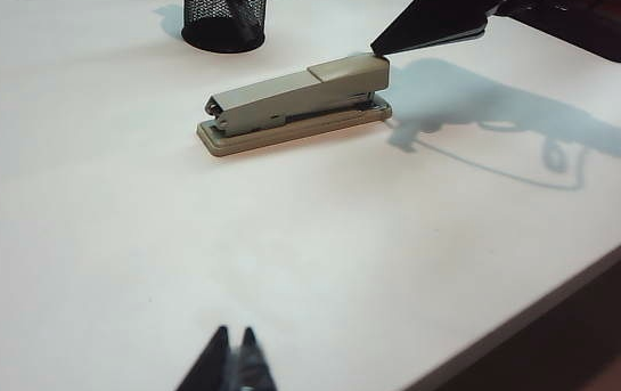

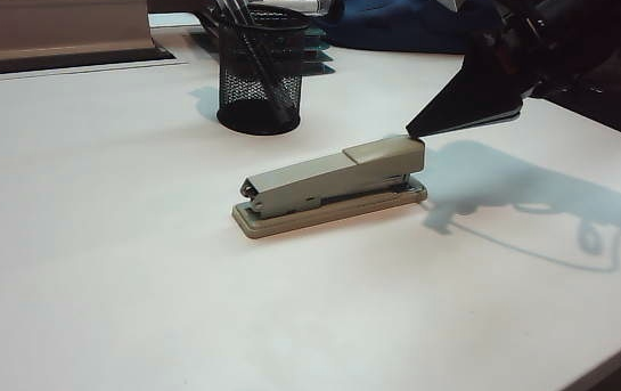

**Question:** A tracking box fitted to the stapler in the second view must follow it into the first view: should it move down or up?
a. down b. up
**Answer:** b

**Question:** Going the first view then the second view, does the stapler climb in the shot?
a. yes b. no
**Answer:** b

